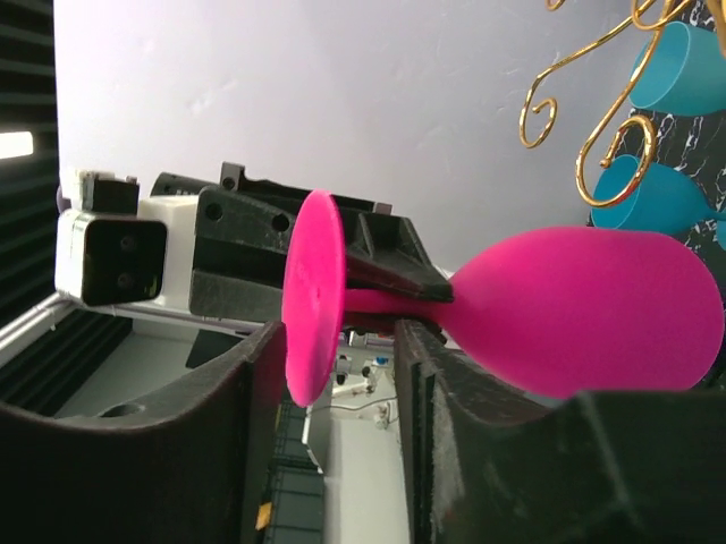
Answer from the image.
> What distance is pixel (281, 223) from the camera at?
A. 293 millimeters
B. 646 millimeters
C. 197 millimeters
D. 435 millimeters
C. 197 millimeters
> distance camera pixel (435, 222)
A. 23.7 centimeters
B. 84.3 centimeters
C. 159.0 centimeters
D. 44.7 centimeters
B. 84.3 centimeters
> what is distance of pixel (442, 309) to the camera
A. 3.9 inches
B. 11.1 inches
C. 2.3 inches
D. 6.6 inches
D. 6.6 inches
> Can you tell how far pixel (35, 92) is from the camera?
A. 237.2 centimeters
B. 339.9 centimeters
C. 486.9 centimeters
A. 237.2 centimeters
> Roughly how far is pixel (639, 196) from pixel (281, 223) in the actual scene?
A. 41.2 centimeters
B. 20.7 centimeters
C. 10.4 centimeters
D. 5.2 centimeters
A. 41.2 centimeters
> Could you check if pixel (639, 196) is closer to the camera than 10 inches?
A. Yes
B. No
B. No
